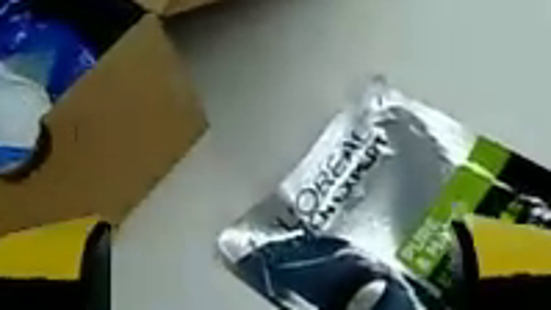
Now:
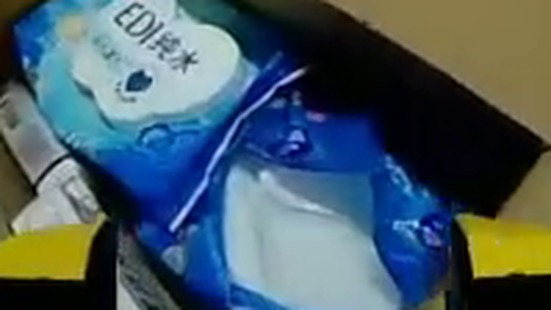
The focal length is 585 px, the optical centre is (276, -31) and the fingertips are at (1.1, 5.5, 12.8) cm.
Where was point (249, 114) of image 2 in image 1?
out of view
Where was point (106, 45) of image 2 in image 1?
out of view
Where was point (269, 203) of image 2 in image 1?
out of view
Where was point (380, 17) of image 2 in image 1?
out of view
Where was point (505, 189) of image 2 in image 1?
[109, 43]
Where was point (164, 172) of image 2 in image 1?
out of view
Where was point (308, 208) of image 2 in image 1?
[20, 81]
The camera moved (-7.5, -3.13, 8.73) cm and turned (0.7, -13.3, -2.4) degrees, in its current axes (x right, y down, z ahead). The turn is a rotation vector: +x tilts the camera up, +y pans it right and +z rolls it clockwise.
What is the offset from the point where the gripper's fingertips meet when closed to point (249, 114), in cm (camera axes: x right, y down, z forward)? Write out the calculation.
In image 1: out of view, so can't triangulate
Estimated depth ≈ 23.5 cm
Right of the camera ≈ -1.1 cm
Down from the camera ≈ 6.0 cm
Offset = (right, down, depth) - fingertips = (-1.1, 6.0, 23.5) - (1.1, 5.5, 12.8) = (-2.2, 0.5, 10.7) cm
Is that point where the fingertips would close? no
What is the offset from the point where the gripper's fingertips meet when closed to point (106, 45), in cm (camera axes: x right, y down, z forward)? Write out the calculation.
In image 1: out of view, so can't triangulate
Estimated depth ≈ 30.6 cm
Right of the camera ≈ -9.2 cm
Down from the camera ≈ 4.1 cm
Offset = (right, down, depth) - fingertips = (-9.2, 4.1, 30.6) - (1.1, 5.5, 12.8) = (-10.3, -1.4, 17.8) cm
Is that point where the fingertips would close? no
